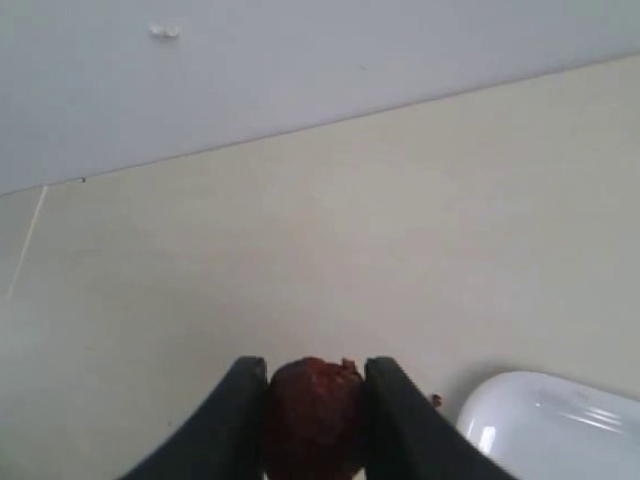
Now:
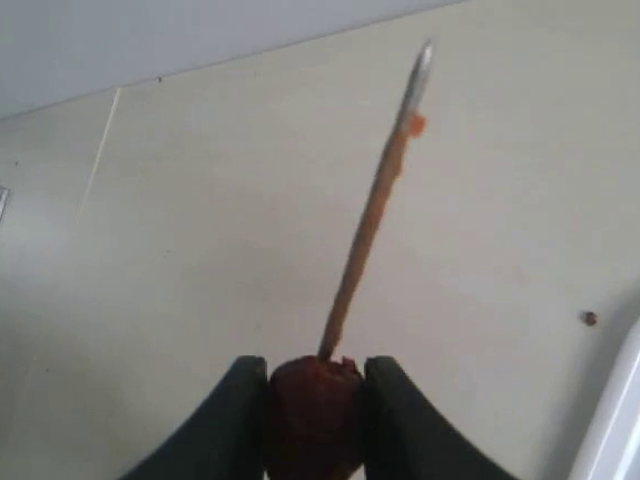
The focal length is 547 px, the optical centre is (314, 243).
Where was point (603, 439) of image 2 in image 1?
out of view
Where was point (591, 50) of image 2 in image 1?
[430, 168]
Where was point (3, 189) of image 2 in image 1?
out of view
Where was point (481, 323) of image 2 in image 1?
hidden
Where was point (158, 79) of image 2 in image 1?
[82, 179]
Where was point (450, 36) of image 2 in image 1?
[328, 150]
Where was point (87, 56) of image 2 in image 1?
[12, 158]
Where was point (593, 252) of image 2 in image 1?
[437, 340]
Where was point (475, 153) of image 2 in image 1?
[349, 252]
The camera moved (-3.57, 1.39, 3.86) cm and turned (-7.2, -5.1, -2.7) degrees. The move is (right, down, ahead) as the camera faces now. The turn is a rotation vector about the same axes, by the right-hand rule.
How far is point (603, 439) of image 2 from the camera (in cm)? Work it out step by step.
Match in image 1: out of view, so can't triangulate
Depth by eye ≈ 21.5 cm
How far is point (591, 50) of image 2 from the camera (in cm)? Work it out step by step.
Match in image 1: (430, 168)
Lens distortion: small
With the camera's turn undone = (430, 168) rotated by (7.2, 5.1, 2.7) degrees = (491, 101)
Parallax in x = 491 - 591 = -100 px
Pixels from centre = 491 - 314 = 177 px
Depth = (focal length × move right - pixels from centre × move ahead) / parallax = (547 × (-3.57) - 177 × 3.86) / (-100) = (-1952.79 - 683.22) / (-100) = -2636.01 / (-100) = 26.4 cm
